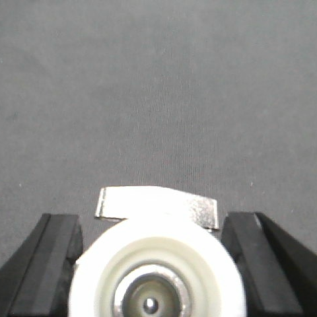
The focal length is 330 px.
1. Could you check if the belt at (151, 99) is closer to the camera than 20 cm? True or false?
false
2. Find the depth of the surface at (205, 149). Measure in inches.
17.0
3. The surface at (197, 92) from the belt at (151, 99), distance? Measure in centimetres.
7.3
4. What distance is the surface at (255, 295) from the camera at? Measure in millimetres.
80
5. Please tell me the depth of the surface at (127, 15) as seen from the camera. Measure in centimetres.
61.0
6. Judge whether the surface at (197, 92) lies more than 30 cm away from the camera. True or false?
true
